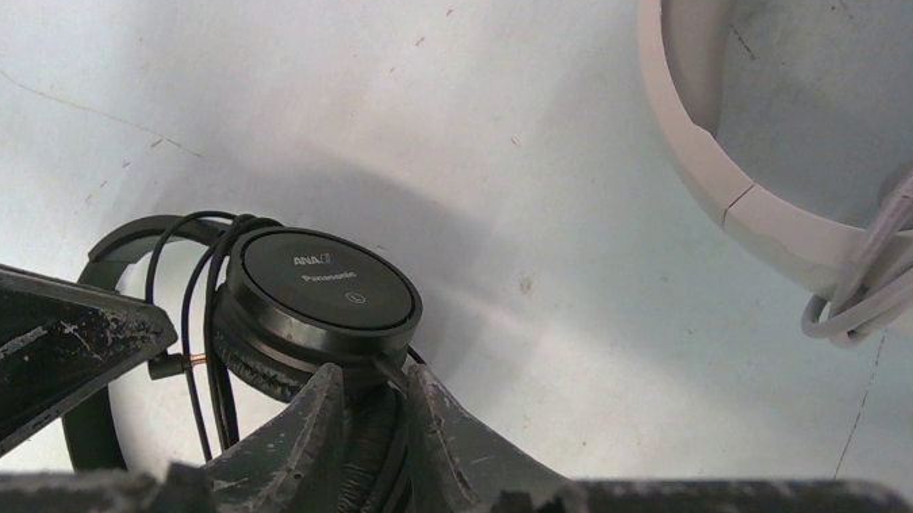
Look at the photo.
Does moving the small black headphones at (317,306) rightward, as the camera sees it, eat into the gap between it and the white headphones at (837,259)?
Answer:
yes
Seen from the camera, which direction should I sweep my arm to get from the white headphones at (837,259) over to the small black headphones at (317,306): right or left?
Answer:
left
